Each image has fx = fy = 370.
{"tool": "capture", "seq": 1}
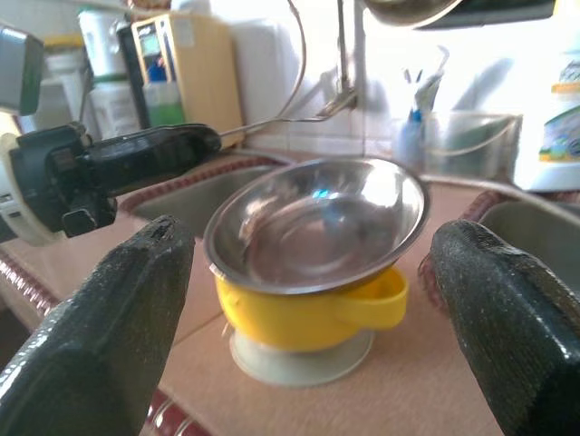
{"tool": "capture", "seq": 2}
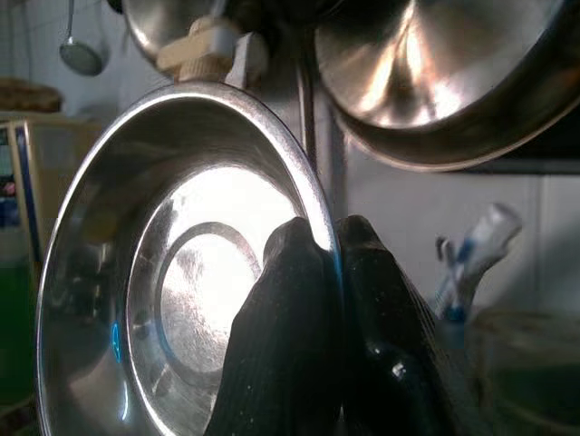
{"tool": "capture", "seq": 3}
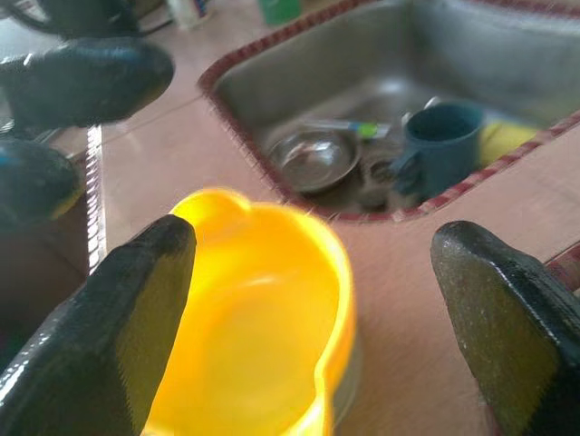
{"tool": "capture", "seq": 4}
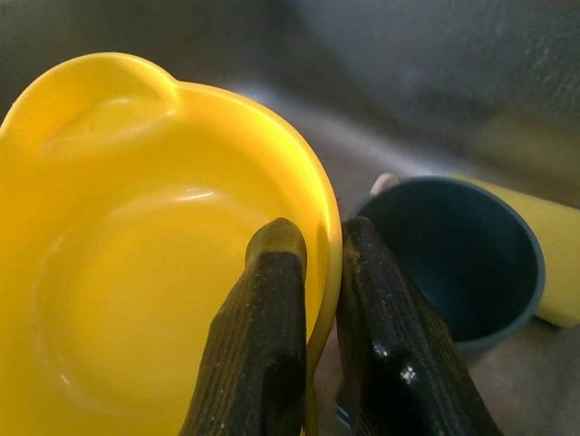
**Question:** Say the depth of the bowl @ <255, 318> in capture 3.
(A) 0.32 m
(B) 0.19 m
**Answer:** (B)

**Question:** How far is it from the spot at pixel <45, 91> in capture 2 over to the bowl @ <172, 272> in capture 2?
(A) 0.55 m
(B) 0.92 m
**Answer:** (A)

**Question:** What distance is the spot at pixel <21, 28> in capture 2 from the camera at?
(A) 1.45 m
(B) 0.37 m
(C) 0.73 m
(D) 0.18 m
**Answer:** (C)

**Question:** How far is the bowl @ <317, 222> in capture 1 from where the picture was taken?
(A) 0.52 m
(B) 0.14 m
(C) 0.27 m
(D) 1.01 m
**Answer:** (C)

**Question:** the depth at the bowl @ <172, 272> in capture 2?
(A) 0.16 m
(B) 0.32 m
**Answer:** (A)

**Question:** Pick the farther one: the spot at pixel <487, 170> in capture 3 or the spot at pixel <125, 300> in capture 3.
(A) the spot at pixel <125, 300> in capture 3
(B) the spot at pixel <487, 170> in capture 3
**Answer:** (B)

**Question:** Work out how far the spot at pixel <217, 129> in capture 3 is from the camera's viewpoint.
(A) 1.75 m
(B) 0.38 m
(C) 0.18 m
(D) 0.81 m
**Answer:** (B)

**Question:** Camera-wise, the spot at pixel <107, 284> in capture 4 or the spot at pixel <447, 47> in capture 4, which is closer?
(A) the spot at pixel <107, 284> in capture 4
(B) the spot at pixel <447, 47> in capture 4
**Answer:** (A)

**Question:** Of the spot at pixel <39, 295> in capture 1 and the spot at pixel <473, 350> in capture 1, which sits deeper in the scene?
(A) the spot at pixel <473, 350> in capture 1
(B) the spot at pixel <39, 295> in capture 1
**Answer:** (B)

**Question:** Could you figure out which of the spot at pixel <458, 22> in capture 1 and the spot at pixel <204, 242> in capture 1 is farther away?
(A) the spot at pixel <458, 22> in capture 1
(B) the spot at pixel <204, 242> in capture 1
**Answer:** (A)

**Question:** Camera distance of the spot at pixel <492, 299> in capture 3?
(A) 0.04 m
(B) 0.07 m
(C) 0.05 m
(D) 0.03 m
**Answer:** (B)

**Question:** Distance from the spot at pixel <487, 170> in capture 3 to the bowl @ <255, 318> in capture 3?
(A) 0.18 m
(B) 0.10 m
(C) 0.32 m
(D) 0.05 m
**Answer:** (A)

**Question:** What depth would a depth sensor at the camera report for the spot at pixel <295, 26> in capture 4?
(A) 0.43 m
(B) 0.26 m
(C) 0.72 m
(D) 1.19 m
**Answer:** (B)

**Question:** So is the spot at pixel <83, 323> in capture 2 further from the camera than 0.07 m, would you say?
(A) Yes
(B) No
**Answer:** (A)

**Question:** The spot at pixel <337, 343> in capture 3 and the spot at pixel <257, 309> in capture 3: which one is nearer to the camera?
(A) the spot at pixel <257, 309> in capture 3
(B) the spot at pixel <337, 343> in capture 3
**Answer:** (B)

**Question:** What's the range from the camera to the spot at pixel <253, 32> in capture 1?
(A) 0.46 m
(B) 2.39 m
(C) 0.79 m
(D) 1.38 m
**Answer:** (C)

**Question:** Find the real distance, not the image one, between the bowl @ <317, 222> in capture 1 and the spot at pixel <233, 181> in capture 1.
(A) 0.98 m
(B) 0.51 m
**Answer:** (B)

